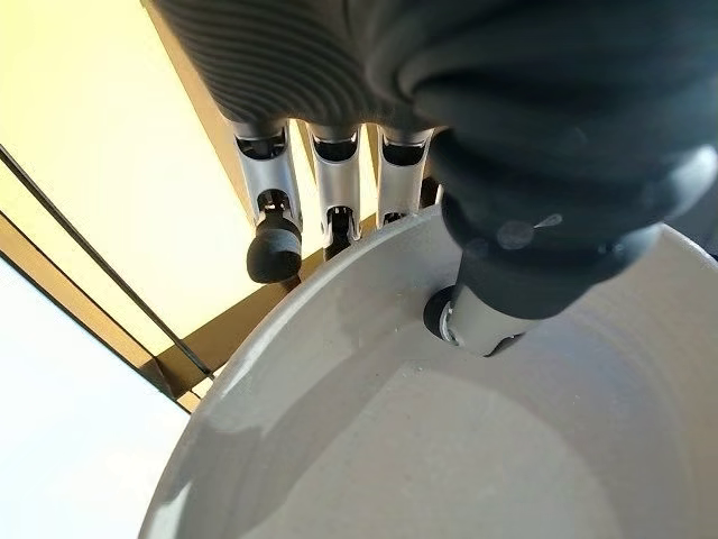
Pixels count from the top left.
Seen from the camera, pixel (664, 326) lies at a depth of 13.8 cm.
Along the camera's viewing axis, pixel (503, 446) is 14.1 cm out.
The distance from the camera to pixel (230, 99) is 8.7 cm.
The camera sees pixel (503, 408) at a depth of 14.5 cm.
